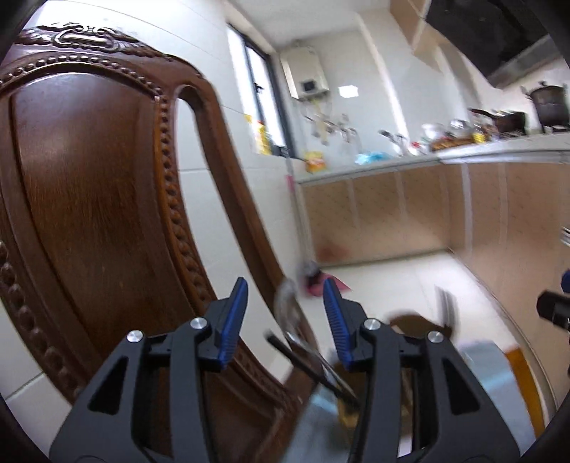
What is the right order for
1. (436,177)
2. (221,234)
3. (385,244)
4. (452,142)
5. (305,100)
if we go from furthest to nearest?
(305,100) → (385,244) → (436,177) → (452,142) → (221,234)

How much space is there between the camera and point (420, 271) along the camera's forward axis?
132.1cm

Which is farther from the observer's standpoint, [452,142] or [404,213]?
[404,213]

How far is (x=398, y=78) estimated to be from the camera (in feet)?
4.551

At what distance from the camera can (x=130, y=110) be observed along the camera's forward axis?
16.2 cm

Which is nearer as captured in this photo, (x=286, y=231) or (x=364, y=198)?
(x=286, y=231)

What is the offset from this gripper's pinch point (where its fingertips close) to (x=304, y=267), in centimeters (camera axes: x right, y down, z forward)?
(12.5, 24.3, 132.8)

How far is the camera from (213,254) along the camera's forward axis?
699 mm

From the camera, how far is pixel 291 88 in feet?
6.219

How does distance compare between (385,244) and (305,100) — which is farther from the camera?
(305,100)

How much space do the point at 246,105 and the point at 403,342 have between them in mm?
1640

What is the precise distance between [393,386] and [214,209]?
0.752 m

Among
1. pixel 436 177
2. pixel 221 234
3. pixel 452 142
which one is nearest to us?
pixel 221 234

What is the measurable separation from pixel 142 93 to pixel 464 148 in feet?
4.523

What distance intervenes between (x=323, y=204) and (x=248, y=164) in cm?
86.0

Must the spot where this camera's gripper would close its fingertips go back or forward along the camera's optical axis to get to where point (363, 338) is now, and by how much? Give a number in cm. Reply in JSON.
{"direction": "back", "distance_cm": 5.6}

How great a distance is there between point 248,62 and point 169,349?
6.715 ft

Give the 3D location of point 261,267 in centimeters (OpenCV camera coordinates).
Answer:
(-3.3, 5.5, 29.4)

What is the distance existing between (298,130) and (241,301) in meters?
2.253

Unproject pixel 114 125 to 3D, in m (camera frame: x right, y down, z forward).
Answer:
(-0.162, -0.096, 0.143)

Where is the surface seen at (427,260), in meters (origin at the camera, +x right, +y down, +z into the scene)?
(1.099, 0.266, 1.423)

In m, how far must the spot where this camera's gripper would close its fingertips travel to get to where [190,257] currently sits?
0.105

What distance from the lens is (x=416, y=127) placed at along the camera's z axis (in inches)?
57.62

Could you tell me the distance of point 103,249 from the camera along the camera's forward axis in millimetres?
120

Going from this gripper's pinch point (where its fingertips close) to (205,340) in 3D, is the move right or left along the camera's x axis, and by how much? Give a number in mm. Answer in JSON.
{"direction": "left", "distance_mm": 31}

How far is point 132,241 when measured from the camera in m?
0.145

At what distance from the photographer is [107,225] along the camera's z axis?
0.414 feet
